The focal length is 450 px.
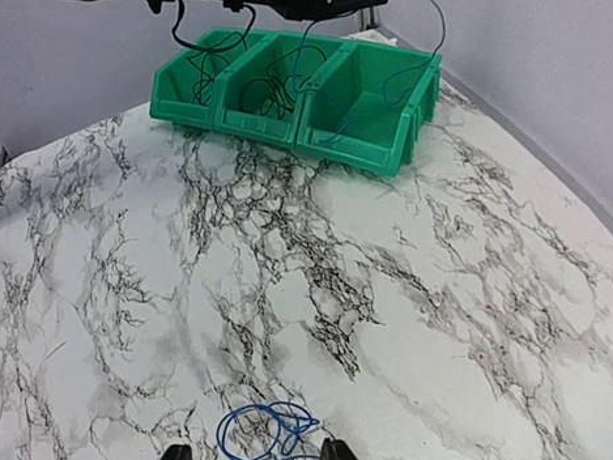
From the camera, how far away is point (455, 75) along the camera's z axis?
64.7cm

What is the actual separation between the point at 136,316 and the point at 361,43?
431mm

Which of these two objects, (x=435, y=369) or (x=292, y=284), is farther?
(x=292, y=284)

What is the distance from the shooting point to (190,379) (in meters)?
0.366

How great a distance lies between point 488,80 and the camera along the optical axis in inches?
22.72

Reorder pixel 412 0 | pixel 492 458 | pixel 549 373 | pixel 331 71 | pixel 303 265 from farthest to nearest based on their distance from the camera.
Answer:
pixel 412 0 → pixel 331 71 → pixel 303 265 → pixel 549 373 → pixel 492 458

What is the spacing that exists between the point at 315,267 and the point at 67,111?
56.3 cm

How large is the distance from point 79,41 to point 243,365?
592 millimetres

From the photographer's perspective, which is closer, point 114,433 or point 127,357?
point 114,433

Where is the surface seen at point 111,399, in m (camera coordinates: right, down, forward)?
(-0.171, 0.152, 0.357)

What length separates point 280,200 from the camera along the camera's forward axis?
49.7 centimetres

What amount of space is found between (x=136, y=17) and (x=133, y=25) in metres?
0.014

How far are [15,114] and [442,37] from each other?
28.71 inches

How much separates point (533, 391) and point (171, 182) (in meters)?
0.459

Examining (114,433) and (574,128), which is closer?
(114,433)

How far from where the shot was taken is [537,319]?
0.365 meters

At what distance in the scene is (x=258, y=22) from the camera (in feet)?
2.434

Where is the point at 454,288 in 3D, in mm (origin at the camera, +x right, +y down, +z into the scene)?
(136, 52, 399)

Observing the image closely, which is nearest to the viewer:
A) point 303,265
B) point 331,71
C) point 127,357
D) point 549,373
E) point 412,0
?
point 549,373

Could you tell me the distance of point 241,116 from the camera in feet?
1.768

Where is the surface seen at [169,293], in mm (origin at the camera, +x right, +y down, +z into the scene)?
(-135, 63, 430)

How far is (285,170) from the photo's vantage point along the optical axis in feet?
1.735

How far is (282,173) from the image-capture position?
0.526 metres
